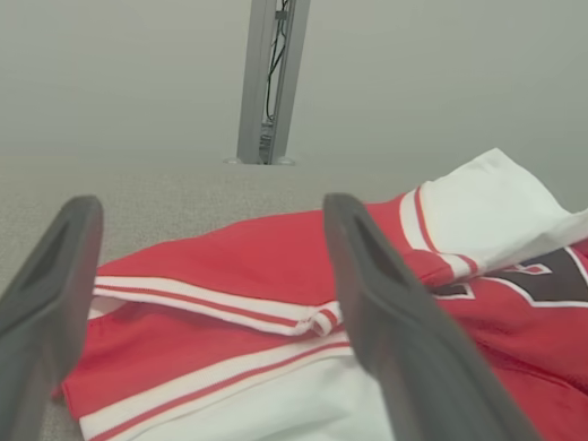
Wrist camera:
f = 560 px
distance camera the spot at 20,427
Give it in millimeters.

~67 mm.

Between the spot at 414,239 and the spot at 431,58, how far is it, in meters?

~0.499 m.

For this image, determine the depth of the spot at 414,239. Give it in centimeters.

~32.8 cm.

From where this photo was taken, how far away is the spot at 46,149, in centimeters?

~73.4 cm.

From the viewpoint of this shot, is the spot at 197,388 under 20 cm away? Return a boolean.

False

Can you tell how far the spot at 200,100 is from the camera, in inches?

~28.9 in.

